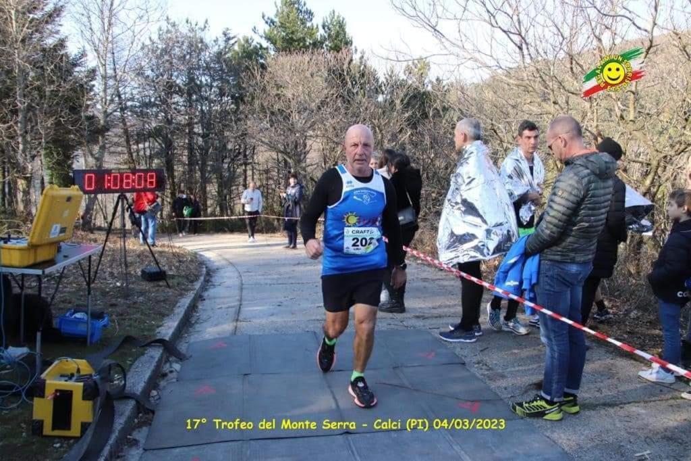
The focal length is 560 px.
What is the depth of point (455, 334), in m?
5.473
